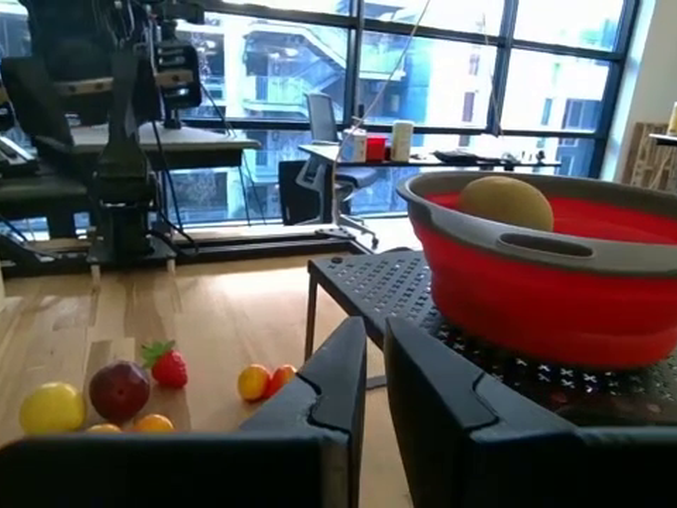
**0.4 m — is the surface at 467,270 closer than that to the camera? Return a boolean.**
True

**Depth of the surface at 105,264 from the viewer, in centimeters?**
67.9 cm

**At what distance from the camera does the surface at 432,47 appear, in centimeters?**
361.8 cm

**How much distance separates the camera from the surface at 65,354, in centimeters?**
46.9 cm

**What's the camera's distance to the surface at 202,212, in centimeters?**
346.3 cm

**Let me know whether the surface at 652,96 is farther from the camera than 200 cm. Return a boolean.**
True

